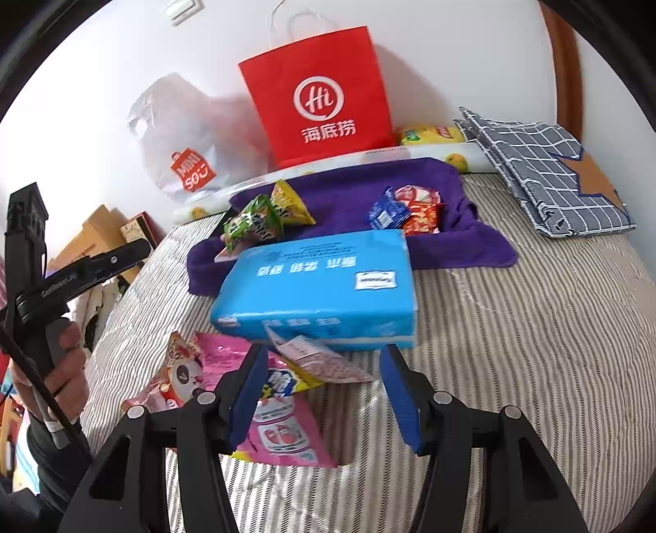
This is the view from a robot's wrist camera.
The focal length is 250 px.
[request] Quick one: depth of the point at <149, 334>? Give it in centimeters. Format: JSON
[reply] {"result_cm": 28.1}
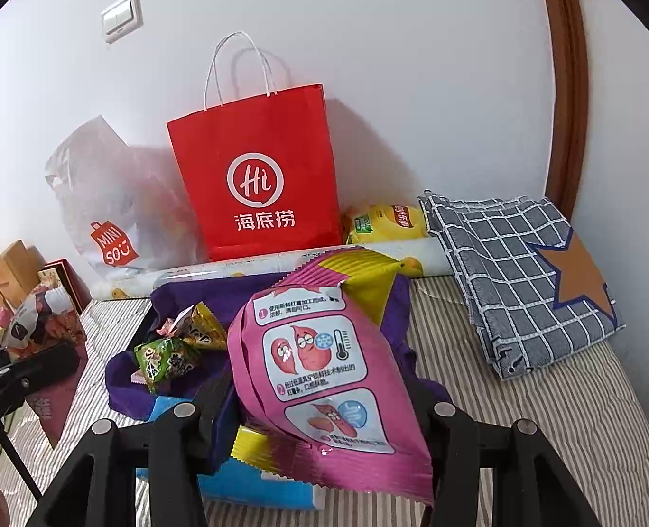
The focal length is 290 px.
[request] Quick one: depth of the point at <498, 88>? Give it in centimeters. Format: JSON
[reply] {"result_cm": 38.1}
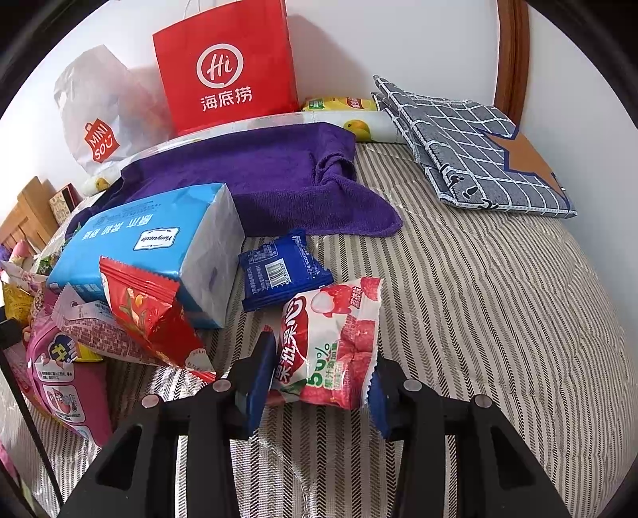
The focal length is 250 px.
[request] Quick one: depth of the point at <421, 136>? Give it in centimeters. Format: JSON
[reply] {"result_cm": 22.3}
